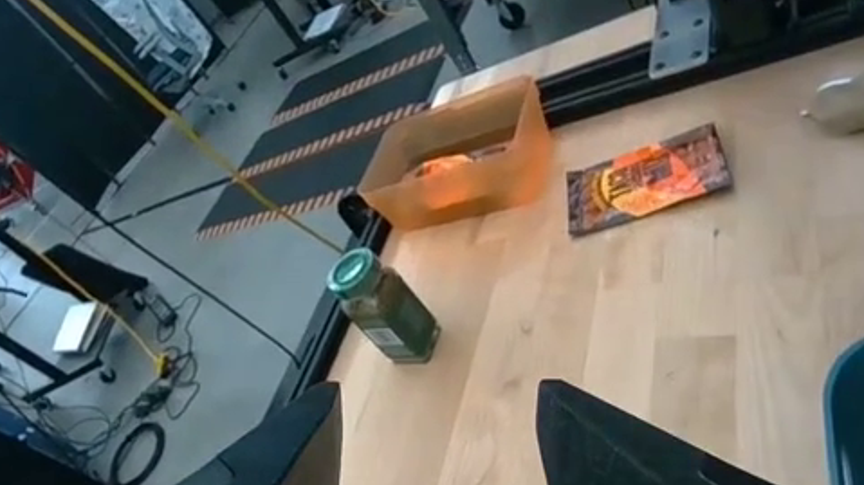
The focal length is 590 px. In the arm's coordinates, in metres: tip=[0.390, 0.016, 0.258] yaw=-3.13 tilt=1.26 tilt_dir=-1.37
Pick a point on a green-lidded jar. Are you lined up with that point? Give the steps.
Green-lidded jar: at (383, 307)
Spot straight below the gripper: below the image
Offset right in the image ≈ -0.117 m
Offset up in the image ≈ 0.285 m
Image right, in the arm's axes = (cos(yaw), sin(yaw)) = (cos(-3.13), sin(-3.13)) = (-1.000, -0.012)
Image up, in the arm's axes = (-sin(yaw), cos(yaw)) = (0.012, -1.000)
Move = offset right × image right + offset up × image up = -0.117 × (-1.000, -0.012) + 0.285 × (0.012, -1.000) = (0.120, -0.284) m
New position = tip + move = (0.390, 0.016) + (0.120, -0.284) = (0.510, -0.268) m
Length of the move = √(0.120² + (-0.284)²) = 0.308 m
Lined up (within 0.02 m)? 0.308 ≥ 0.02, so no
